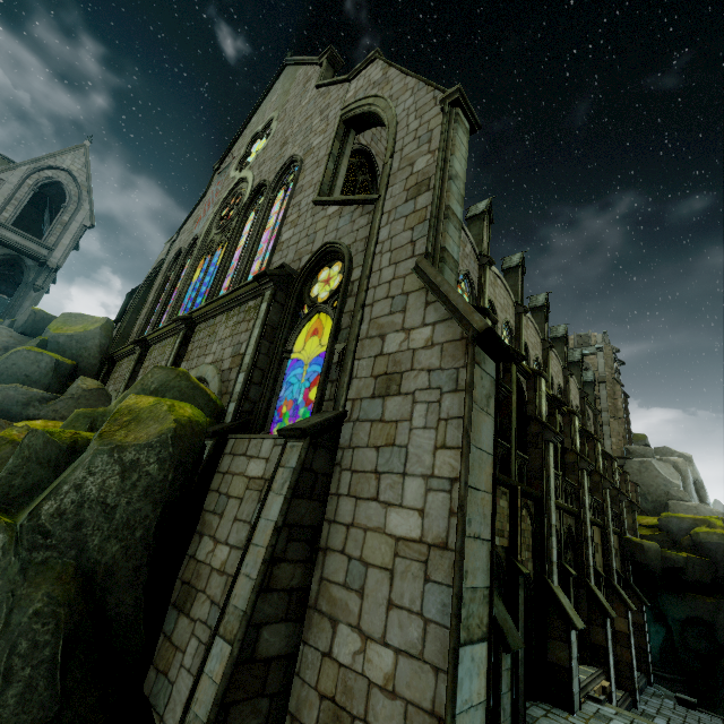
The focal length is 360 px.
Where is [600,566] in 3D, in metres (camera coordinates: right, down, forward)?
(13.97, 11.98, 21.23)

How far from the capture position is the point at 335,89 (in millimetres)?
15102

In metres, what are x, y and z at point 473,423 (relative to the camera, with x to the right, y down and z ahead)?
(1.56, 0.86, 5.06)

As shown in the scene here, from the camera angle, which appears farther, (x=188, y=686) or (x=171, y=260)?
(x=171, y=260)

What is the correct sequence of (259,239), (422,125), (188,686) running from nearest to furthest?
(188,686) < (422,125) < (259,239)

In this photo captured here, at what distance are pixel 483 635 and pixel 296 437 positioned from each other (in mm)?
3734

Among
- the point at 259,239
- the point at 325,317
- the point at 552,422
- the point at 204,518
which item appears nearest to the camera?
the point at 204,518

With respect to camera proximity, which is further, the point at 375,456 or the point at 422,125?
the point at 422,125

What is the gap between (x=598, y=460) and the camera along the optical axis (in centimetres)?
2419

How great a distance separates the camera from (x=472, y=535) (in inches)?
181

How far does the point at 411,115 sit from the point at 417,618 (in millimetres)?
11064

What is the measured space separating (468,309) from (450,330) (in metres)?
0.50

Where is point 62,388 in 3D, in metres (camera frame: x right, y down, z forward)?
(-14.83, 1.32, 17.94)

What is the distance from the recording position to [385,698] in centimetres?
434

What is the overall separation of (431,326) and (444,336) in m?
0.37

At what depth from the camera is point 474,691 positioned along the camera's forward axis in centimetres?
415

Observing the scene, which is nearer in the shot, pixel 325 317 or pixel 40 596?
pixel 40 596

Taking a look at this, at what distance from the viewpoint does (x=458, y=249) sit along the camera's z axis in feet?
24.3

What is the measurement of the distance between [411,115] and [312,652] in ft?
38.8

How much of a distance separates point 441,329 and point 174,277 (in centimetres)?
1915

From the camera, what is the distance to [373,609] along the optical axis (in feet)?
16.0

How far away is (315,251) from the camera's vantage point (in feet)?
33.1

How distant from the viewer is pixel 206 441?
834 cm
